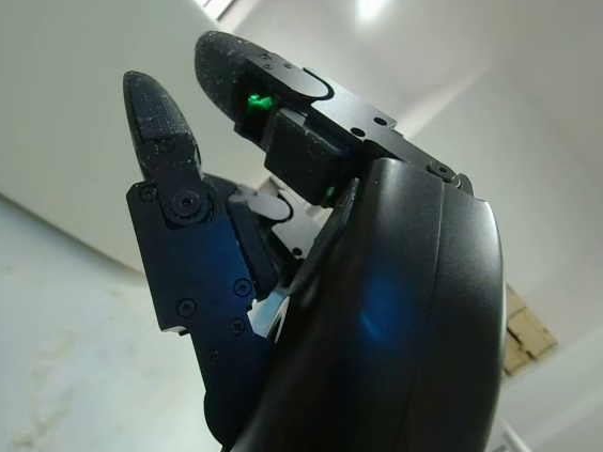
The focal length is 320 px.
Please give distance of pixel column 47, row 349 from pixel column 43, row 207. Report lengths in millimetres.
~98 mm.

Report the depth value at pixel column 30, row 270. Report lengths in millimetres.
~176 mm.

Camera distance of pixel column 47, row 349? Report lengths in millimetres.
~152 mm.

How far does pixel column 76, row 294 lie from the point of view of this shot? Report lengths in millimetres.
~191 mm.

